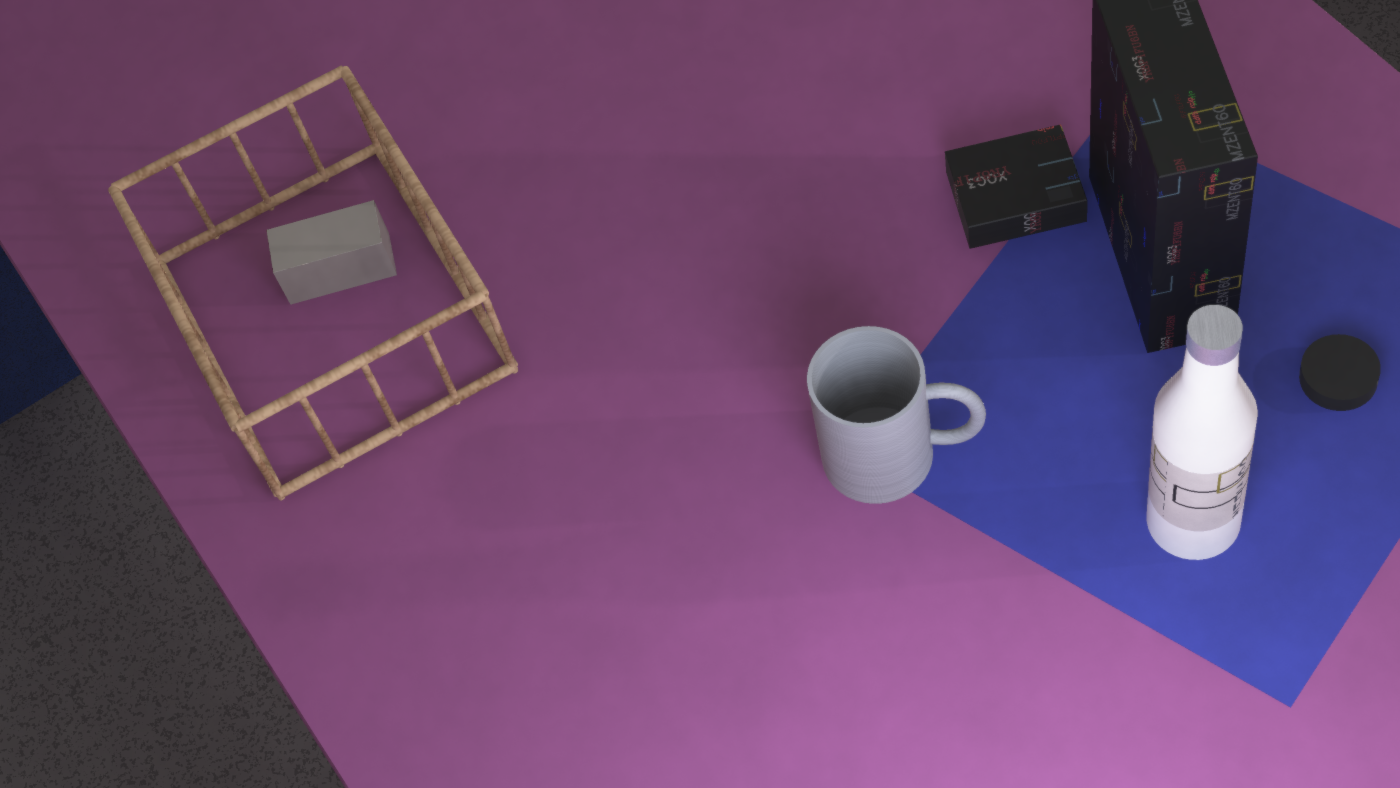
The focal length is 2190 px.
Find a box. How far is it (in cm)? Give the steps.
Position in the image: (1016, 186)
Edge pixels: (955, 200), (1077, 172)
Size in pixels = sqrt((1077 - 955)^2 + (200 - 172)^2) = 125 px
Physical size ≈ 8.8 cm
Distance from the camera = focal length * physical size / size in pixels = 2190 * 8.8 / 125 = 154.2 cm
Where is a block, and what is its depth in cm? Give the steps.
Position in the image: (331, 252)
Edge pixels: (273, 268), (389, 236)
Size in pixels = sqrt((389 - 273)^2 + (268 - 236)^2) = 120 px
Physical size ≈ 8.6 cm
Distance from the camera = focal length * physical size / size in pixels = 2190 * 8.6 / 120 = 156.9 cm
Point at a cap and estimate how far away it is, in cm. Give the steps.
Position in the image: (1339, 372)
Edge pixels: (1301, 363), (1377, 382)
Size in pixels = sqrt((1377 - 1301)^2 + (382 - 363)^2) = 78 px
Physical size ≈ 5.0 cm
Distance from the camera = focal length * physical size / size in pixels = 2190 * 5.0 / 78 = 140.4 cm
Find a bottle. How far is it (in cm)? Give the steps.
Position in the image: (1202, 442)
Edge pixels: (1153, 427), (1253, 436)
Size in pixels = sqrt((1253 - 1153)^2 + (436 - 427)^2) = 100 px
Physical size ≈ 5.8 cm
Distance from the camera = focal length * physical size / size in pixels = 2190 * 5.8 / 100 = 127.0 cm
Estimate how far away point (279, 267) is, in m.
1.58
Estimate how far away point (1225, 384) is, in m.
1.25
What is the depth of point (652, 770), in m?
1.38
